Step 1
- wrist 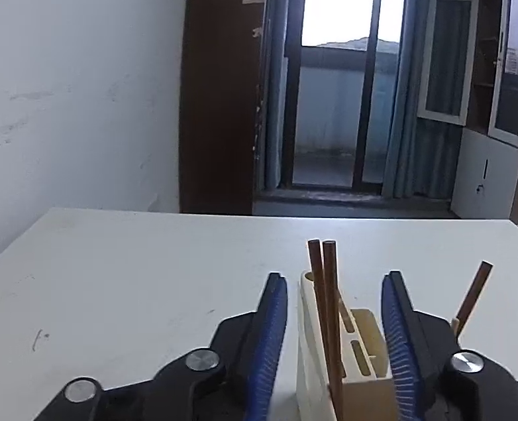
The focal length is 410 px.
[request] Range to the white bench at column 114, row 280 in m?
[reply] 0.65 meters.
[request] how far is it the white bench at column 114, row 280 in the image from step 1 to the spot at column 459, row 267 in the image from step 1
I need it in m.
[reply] 0.62 meters.
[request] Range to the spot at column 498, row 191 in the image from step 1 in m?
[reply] 2.24 meters.
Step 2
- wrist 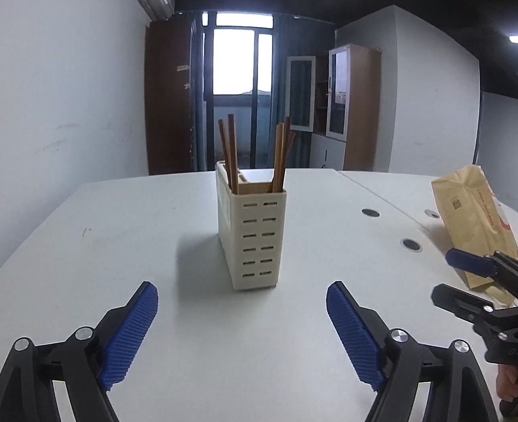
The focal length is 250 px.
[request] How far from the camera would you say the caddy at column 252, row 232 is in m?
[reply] 0.34 meters.
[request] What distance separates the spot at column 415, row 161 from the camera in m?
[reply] 2.26 meters.
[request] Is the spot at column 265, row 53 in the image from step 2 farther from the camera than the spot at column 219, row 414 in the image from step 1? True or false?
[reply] True.
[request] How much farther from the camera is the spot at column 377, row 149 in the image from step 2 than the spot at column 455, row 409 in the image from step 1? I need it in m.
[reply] 2.32 meters.
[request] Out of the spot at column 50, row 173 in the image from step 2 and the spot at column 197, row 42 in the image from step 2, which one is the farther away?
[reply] The spot at column 197, row 42 in the image from step 2.
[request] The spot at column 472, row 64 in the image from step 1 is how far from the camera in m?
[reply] 2.50 meters.
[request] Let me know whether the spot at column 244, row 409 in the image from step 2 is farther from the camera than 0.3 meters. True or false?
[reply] False.
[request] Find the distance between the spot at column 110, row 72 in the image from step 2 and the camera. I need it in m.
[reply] 1.16 meters.
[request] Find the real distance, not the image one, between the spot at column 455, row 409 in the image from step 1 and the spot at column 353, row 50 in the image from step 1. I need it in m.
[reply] 3.36 meters.
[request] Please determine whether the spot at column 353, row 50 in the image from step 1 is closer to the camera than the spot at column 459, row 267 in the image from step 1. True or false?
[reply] False.
